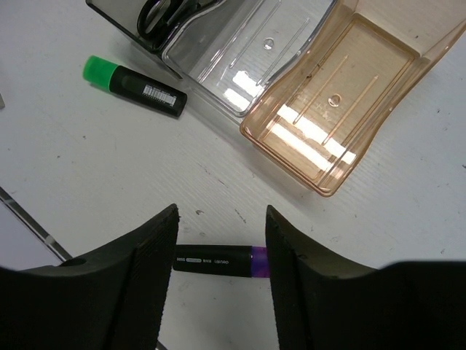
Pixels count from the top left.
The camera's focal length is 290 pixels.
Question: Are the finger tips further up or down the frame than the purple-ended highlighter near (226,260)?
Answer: up

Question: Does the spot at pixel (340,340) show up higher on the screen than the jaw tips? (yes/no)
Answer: no

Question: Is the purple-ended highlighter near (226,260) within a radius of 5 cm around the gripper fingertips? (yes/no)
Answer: no

